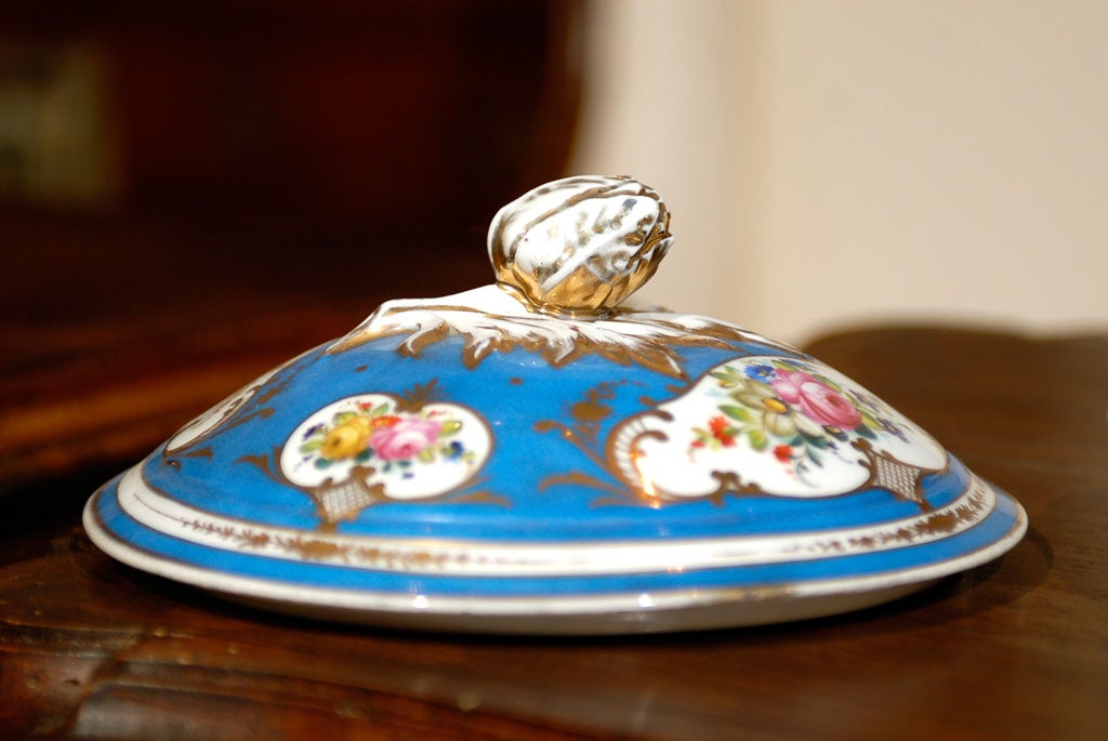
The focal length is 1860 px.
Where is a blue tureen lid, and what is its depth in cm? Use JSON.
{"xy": [556, 462], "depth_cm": 32.8}
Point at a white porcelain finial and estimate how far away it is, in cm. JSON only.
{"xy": [580, 243], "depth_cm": 36.8}
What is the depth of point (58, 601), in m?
0.348
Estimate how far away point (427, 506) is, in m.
0.323
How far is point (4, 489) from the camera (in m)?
0.453
